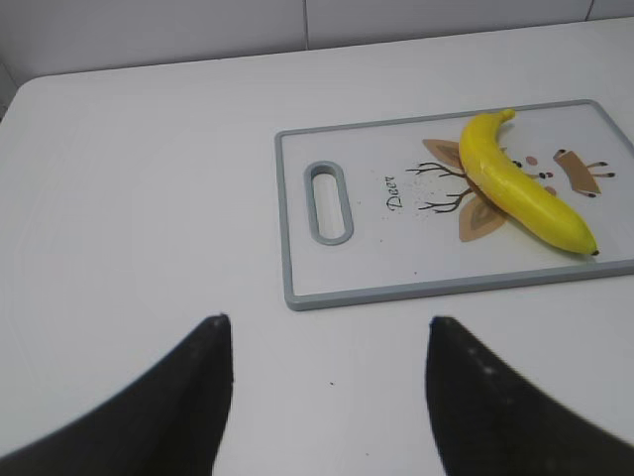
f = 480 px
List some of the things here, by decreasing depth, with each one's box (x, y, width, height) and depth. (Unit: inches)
1. white cutting board: [276, 101, 358, 209]; 17.3 in
2. yellow banana: [459, 109, 139, 146]; 15.8 in

